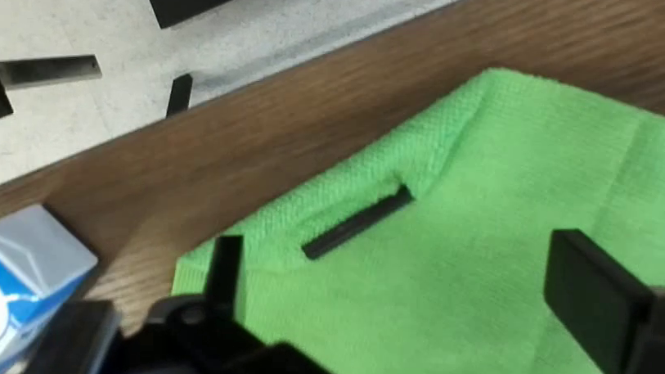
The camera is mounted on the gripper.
Work out how far the green cloth at column 445, row 290 is from the spot at pixel column 0, row 112. In centimeters, please.
Answer:
about 27.4cm
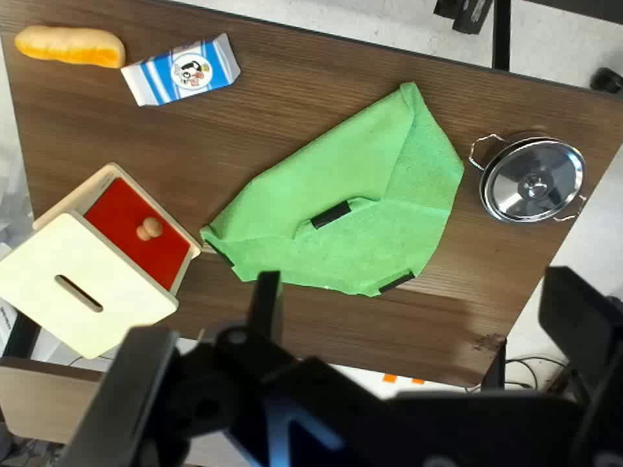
Work out how far the spot at pixel column 389, row 62 is from the green cloth at column 333, row 188. In centimeters, please.
Answer:
about 14.8cm
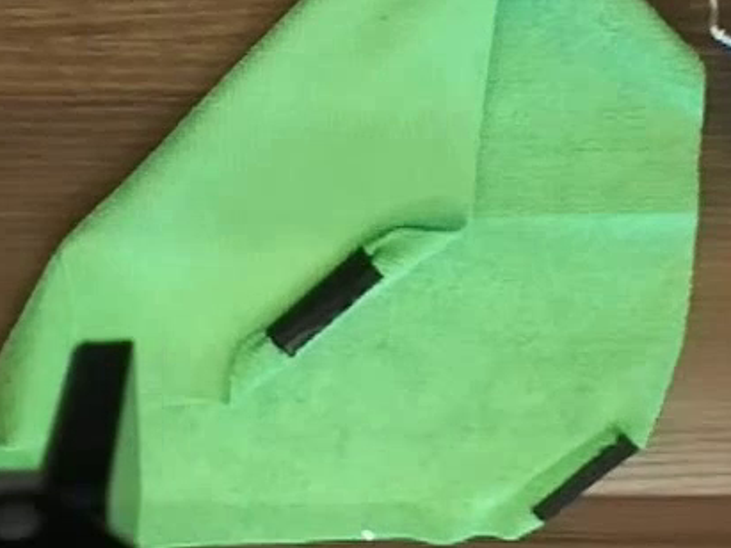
Work out how far the spot at pixel column 703, row 331 is from the spot at pixel column 459, row 121. In centimeters, please.
Answer:
about 13.2cm
